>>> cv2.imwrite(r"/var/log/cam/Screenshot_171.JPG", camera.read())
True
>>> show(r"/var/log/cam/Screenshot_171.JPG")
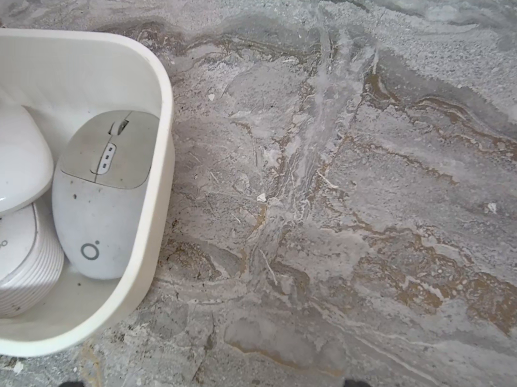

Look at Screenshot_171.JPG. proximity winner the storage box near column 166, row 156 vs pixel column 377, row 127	the storage box near column 166, row 156
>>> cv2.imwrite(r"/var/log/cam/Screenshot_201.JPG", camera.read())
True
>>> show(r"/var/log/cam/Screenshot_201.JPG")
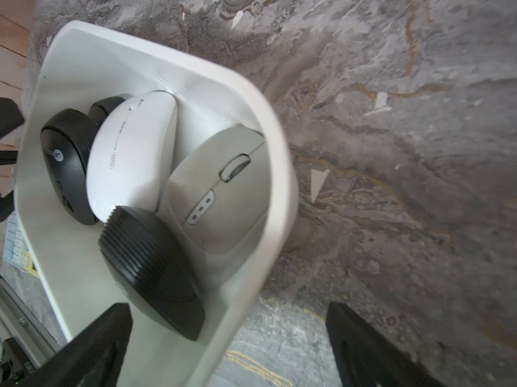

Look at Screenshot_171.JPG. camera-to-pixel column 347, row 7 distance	28.4 centimetres
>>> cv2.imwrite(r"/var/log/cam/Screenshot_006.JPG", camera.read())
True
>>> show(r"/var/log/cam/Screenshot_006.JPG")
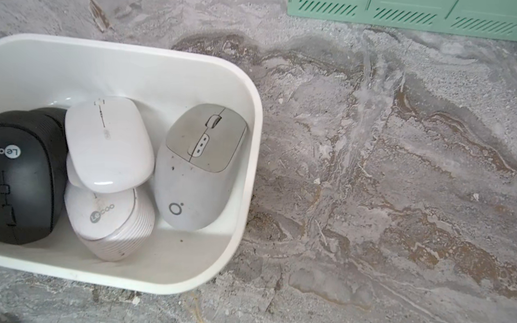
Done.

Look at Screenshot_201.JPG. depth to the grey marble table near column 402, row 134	11.9 centimetres
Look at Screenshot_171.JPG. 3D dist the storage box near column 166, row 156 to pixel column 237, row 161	7.7 centimetres
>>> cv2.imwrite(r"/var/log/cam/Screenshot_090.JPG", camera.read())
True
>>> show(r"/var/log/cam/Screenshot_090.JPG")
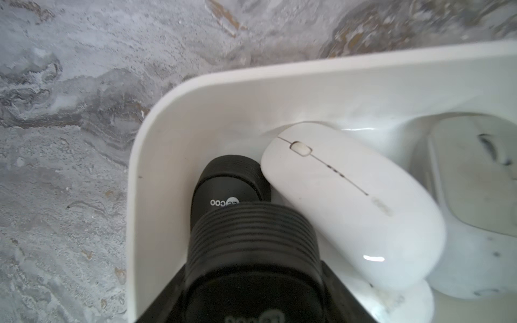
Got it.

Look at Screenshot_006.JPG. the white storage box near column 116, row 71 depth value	26.2 centimetres
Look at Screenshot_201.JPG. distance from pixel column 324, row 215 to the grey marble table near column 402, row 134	5.4 centimetres
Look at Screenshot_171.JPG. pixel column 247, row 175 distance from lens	22.7 centimetres
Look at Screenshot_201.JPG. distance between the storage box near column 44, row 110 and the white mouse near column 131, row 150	12.3 centimetres
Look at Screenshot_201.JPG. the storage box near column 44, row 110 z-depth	16.6 centimetres
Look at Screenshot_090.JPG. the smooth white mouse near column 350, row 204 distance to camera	9.4 centimetres
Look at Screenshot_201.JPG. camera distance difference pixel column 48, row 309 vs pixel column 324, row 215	13.1 centimetres
